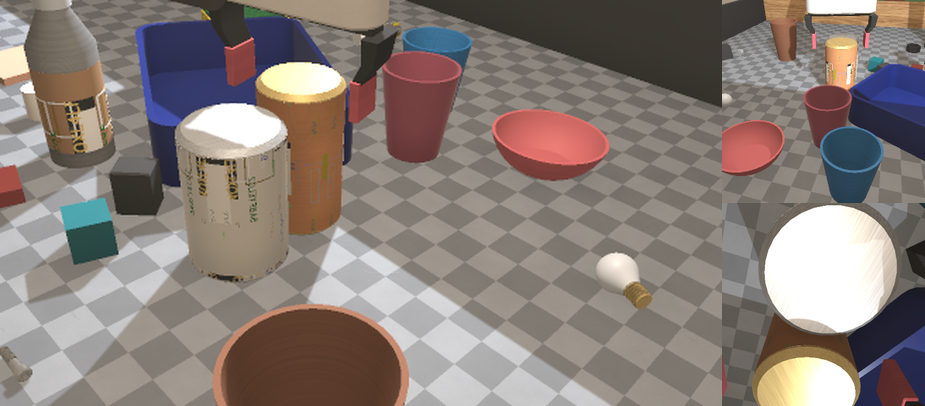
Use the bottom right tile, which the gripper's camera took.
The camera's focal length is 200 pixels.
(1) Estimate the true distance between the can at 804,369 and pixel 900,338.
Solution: 0.111 m
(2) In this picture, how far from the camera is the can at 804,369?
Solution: 0.111 m
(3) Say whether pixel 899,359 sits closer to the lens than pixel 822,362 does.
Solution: No
